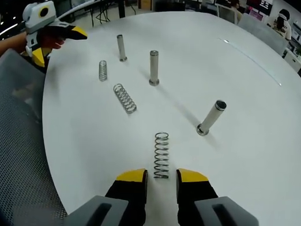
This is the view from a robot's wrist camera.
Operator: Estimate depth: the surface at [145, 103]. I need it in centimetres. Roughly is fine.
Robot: 17
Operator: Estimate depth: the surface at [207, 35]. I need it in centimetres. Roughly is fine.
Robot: 35
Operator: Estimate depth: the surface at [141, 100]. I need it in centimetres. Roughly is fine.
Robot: 18
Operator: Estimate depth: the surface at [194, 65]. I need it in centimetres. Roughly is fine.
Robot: 23
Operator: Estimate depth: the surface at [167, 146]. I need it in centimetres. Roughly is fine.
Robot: 14
